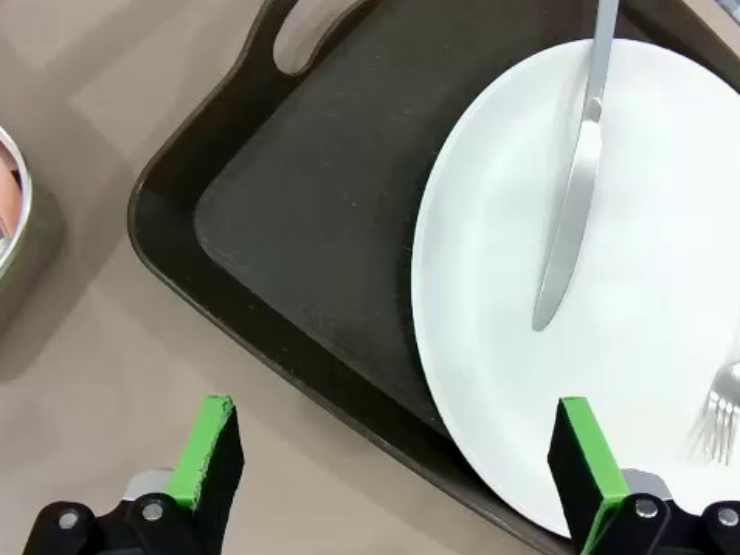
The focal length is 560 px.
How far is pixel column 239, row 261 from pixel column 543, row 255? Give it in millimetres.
Just about 133 millimetres.
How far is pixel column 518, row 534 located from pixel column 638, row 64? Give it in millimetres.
That's roughly 235 millimetres.
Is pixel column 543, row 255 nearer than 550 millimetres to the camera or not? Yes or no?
yes
